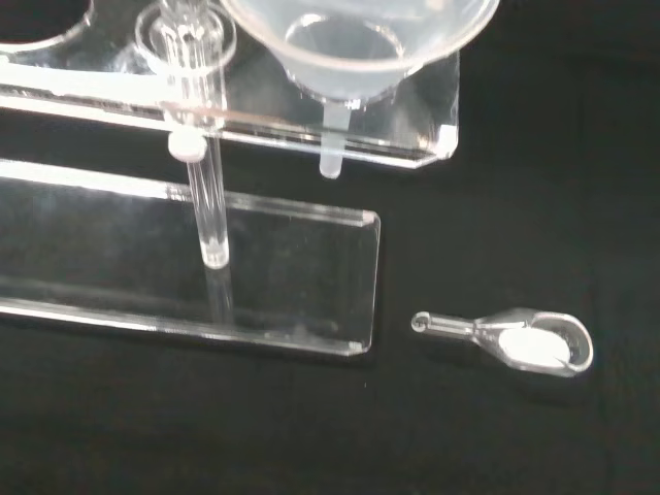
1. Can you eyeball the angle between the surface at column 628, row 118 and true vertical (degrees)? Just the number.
90
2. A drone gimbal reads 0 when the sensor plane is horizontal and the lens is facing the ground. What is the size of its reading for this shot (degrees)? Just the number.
29
